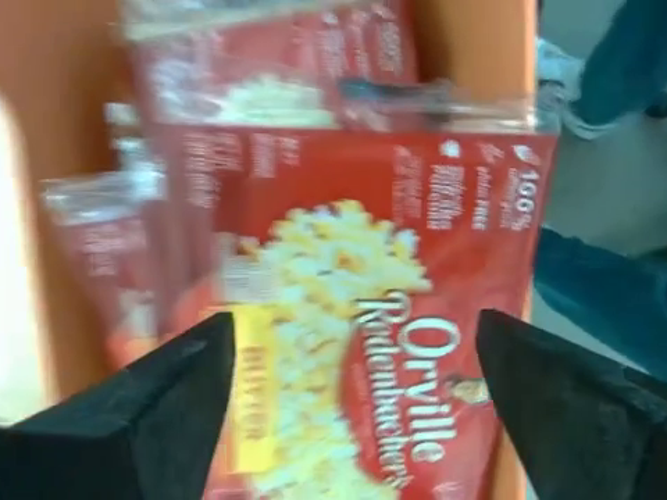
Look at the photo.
In this picture, how far from the camera is the topmost bag located at column 356, row 264? Use cm. Just the number. -> 13.6
Teleop check: in the wrist view, should I jog up or down to line up with the topmost bag located at column 356, row 264, and how far? Use cm. -> 0.6 up
